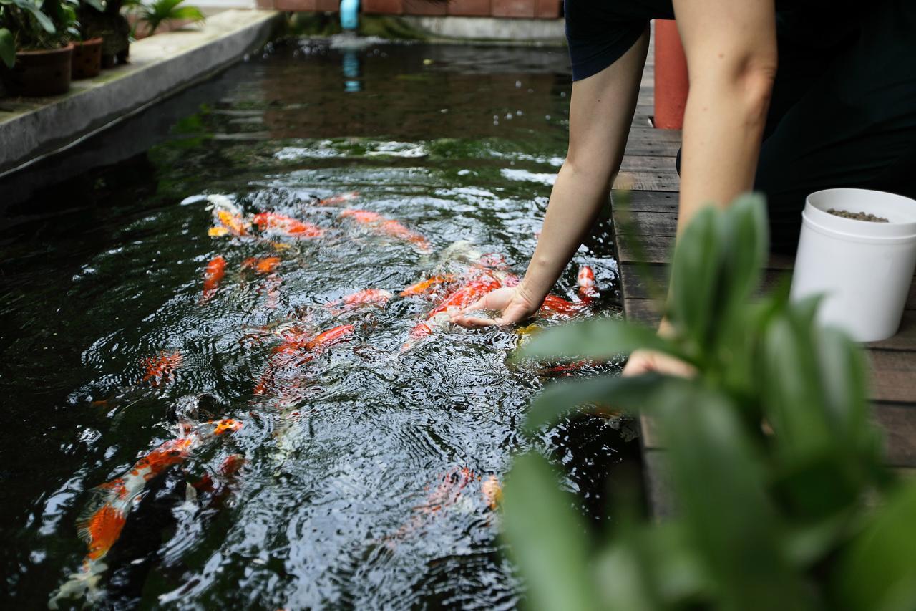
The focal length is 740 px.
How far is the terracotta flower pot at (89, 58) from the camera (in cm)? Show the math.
Edges: (87, 39), (87, 78)
Actual size ≈ 28.4 cm
Size in the image = 78 - 39 = 39 px
Distance = focal length * actual size / size in the image = 740 * 28.4 / 39 = 538.9 cm
